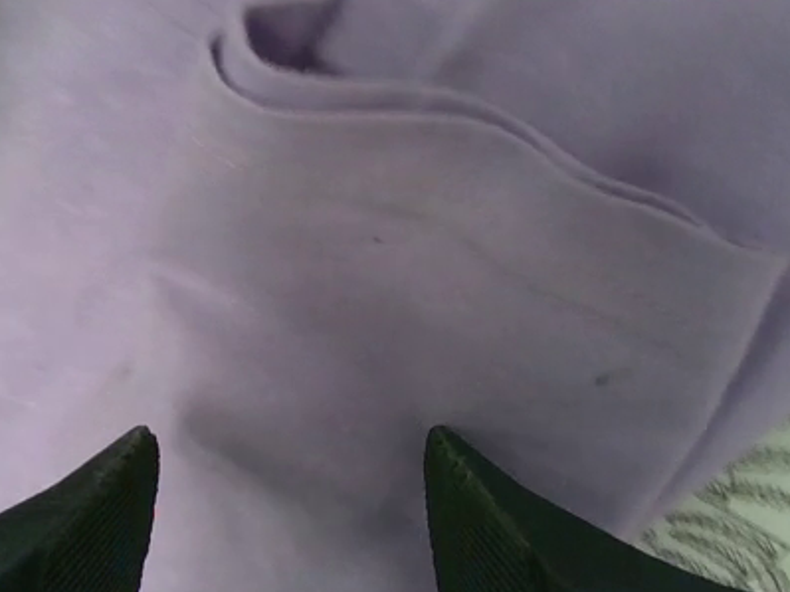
claw tip to the purple cloth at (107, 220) distance ... 66 millimeters.
